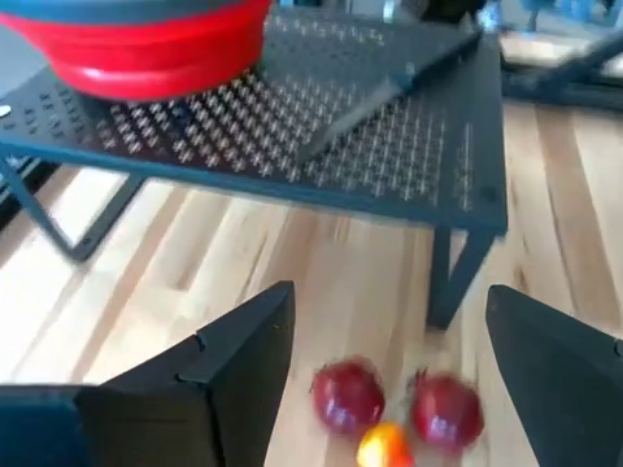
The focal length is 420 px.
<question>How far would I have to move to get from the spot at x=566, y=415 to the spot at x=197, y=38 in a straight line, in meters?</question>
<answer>approx 0.241 meters</answer>
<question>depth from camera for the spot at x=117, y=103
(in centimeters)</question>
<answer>That's 28.3 centimeters.</answer>
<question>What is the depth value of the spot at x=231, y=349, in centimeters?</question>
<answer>Its depth is about 7.2 centimeters.</answer>
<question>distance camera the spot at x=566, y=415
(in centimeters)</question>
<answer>Depth: 6.9 centimeters.</answer>
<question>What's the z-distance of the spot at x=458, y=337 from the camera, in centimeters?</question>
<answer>31.5 centimeters, roughly.</answer>
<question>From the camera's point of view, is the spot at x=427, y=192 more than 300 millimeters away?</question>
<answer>no</answer>
